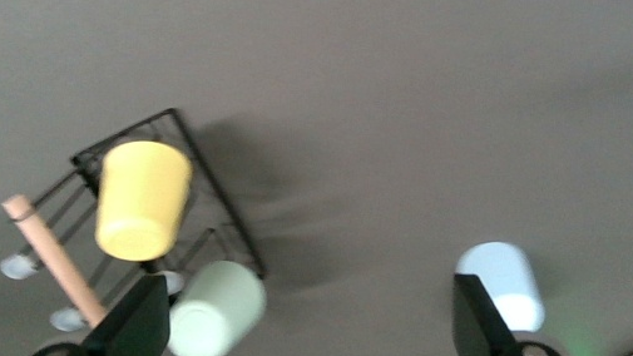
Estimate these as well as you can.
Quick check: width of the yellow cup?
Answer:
69 mm
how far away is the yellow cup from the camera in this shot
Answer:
410 mm
